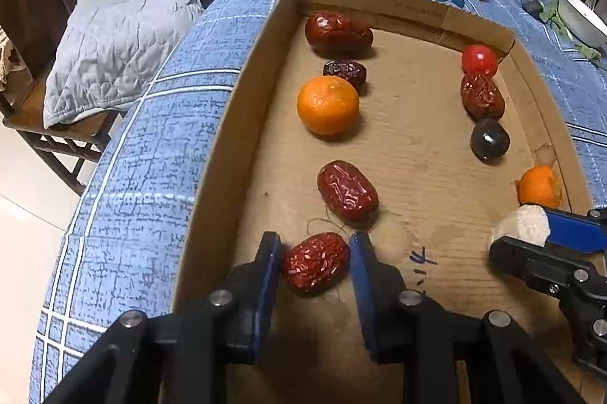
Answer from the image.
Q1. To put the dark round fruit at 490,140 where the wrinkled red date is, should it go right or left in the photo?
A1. left

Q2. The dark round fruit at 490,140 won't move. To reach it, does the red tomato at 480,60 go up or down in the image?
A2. down

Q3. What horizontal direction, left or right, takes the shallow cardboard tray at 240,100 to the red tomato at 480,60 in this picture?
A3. right

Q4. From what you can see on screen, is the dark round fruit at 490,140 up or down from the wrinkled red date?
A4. up

